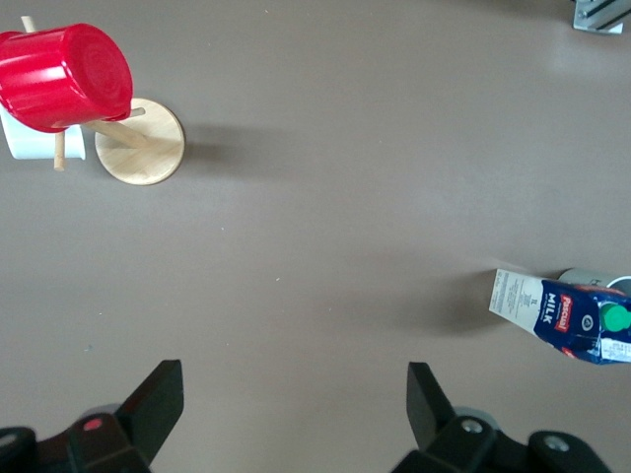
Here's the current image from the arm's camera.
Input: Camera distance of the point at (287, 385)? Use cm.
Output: about 60.9 cm
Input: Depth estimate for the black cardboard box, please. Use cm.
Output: This image doesn't seem to have a black cardboard box in it.
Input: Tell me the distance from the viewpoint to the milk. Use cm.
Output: about 46.6 cm
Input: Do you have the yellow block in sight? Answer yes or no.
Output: no
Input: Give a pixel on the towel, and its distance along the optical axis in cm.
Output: I don't see the towel anywhere in the frame.
